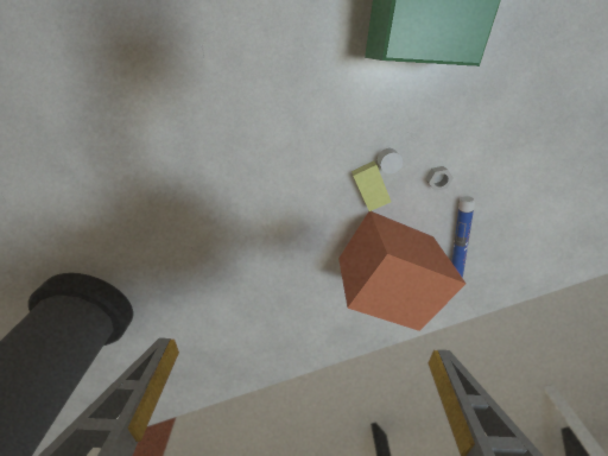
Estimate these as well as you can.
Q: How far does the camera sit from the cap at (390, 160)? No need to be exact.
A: About 8 inches from the camera.
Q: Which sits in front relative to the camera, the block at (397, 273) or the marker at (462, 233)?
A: The block sits closer.
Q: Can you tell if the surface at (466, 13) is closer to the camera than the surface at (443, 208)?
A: Yep.
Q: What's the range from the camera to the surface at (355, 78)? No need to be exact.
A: The camera is 8 inches from the surface at (355, 78).
